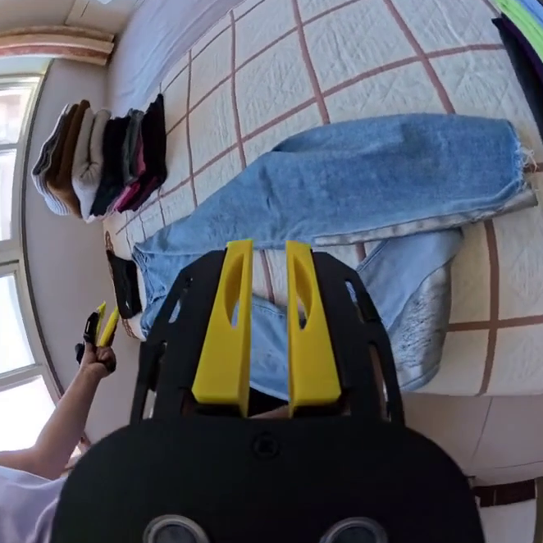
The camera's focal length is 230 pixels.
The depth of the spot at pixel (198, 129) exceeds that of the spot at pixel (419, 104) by 13.2 inches.
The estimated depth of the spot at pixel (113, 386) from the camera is 53.1 inches.
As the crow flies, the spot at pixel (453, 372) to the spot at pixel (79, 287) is 77.3 inches.
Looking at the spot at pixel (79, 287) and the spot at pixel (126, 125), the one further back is the spot at pixel (79, 287).
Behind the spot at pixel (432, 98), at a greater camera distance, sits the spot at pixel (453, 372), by 1.9 inches.
